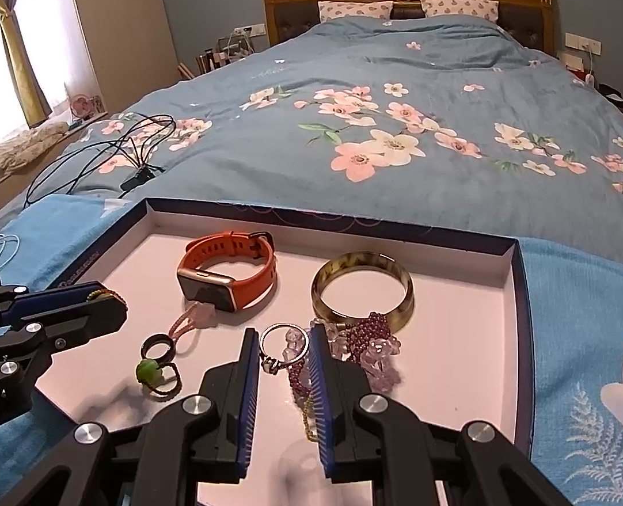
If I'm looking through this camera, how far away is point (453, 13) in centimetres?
140.6 cm
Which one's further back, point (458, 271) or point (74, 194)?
point (74, 194)
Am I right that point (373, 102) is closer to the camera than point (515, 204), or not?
no
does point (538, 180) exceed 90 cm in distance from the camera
no
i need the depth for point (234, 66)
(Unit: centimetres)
134.6 cm
